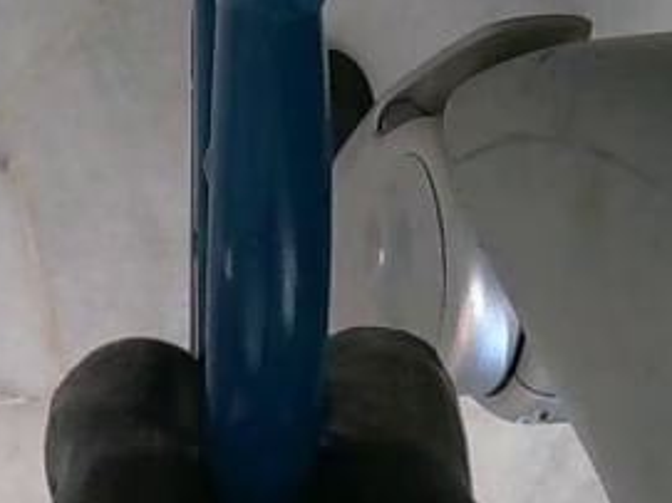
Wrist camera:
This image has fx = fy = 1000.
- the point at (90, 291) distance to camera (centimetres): 61
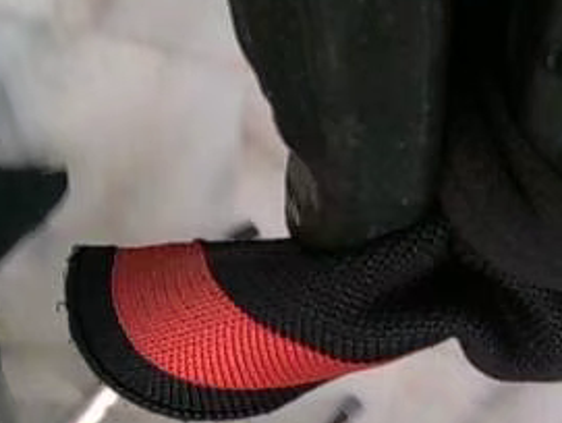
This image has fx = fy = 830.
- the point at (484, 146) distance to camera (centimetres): 7
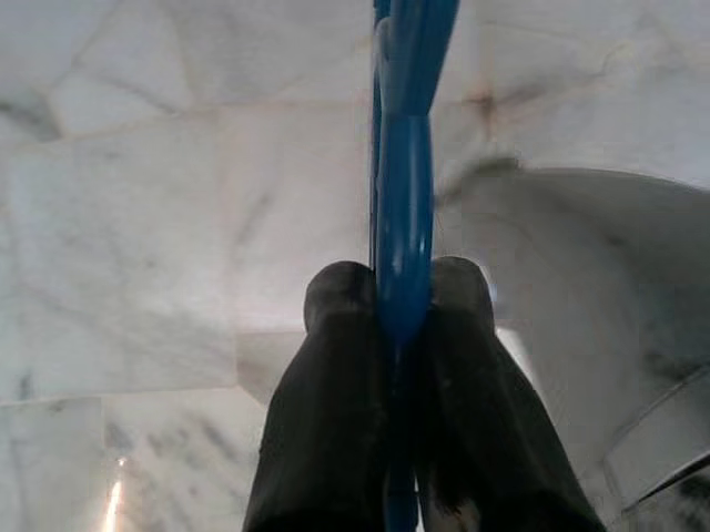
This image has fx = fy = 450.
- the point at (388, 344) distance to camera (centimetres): 8
